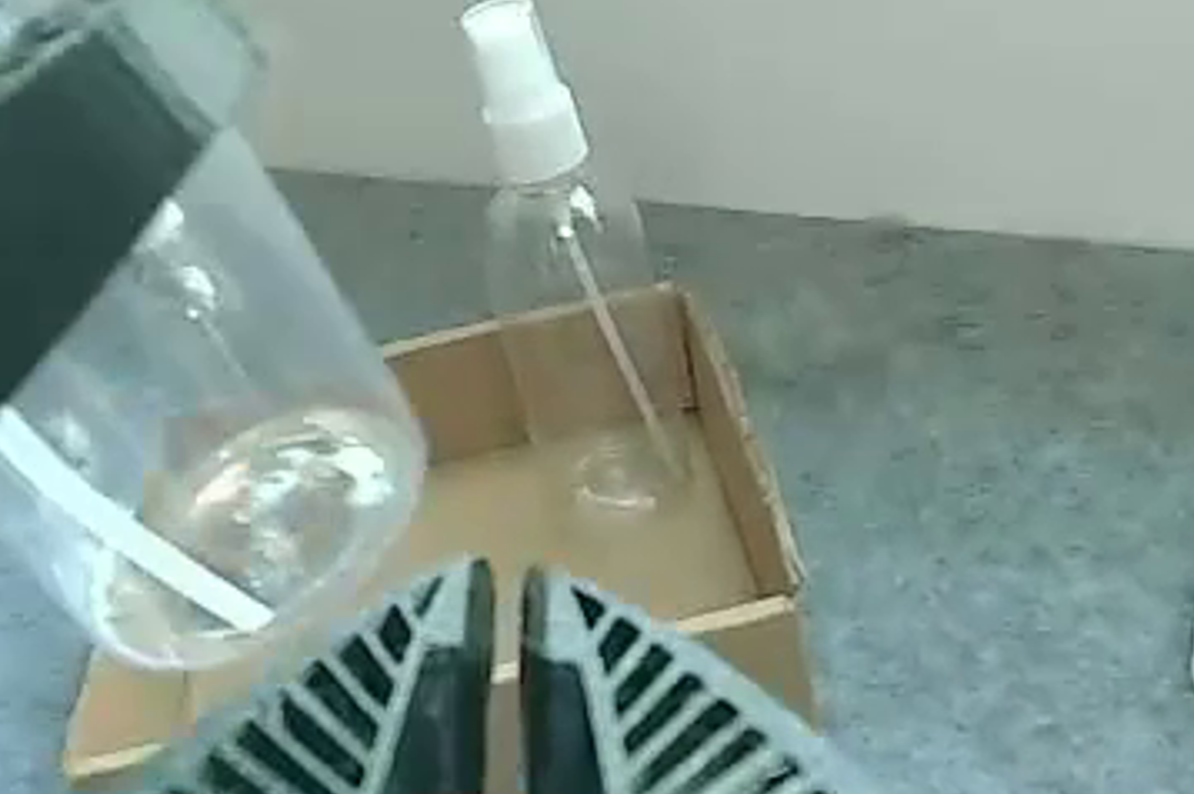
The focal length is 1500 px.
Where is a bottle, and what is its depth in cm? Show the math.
Pixel: (588, 328)
Edges: (487, 279), (640, 235)
Span in the image = sqrt((640 - 487)^2 + (279 - 235)^2) = 159 px
Physical span ≈ 4.1 cm
Distance = focal length * physical span / span in the image = 1500 * 4.1 / 159 = 38.7 cm
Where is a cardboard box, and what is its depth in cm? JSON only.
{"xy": [708, 562], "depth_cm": 38.2}
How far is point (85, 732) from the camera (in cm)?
31.4
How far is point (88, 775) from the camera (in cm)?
29.8
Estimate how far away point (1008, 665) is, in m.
0.334
